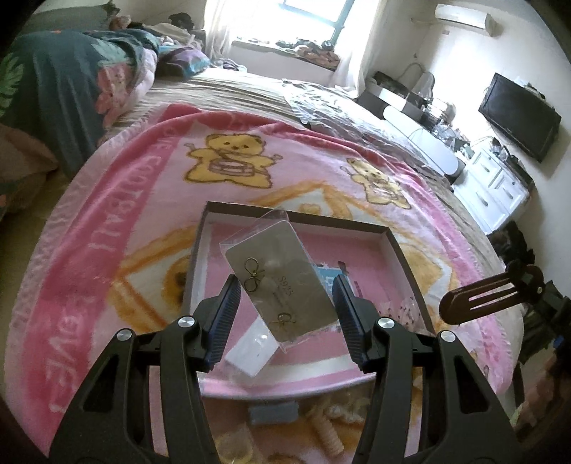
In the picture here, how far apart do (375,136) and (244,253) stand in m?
0.946

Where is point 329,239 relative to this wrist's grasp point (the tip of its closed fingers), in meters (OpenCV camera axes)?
(0.071, -0.016, 0.211)

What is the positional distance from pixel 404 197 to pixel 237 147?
457mm

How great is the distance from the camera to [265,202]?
1.185 ft

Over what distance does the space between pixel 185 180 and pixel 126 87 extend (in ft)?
0.839

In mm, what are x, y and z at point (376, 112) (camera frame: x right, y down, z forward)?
(1058, -1334, 2134)

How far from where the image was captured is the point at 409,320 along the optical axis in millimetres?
243

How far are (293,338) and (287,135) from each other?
56.4 centimetres

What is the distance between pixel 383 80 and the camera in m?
2.157

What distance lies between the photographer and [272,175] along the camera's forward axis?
0.419 meters

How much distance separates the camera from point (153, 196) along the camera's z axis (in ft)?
0.976

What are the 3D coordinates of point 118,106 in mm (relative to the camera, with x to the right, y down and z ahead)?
(-319, -232, 282)

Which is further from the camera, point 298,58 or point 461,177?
point 298,58

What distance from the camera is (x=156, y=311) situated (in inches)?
7.64

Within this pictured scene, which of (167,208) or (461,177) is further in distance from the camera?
(461,177)

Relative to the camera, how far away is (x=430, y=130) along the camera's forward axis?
67.74 inches

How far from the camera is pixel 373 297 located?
286 mm

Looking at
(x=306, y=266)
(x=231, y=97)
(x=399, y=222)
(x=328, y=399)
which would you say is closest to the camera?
(x=306, y=266)

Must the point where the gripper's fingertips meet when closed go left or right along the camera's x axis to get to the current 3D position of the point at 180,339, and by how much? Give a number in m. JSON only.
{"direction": "left", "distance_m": 0.036}

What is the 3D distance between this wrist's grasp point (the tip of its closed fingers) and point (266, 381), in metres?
0.126

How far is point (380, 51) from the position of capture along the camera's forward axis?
1.888 metres

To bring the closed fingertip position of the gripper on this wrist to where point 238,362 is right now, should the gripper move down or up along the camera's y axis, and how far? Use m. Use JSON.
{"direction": "down", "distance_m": 0.090}

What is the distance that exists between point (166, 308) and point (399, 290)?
0.326m

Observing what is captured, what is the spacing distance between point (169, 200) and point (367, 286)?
32.3cm

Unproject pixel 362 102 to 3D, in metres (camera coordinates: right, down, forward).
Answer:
(0.960, -1.557, 2.310)

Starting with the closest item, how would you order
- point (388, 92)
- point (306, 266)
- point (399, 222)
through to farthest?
point (306, 266), point (399, 222), point (388, 92)
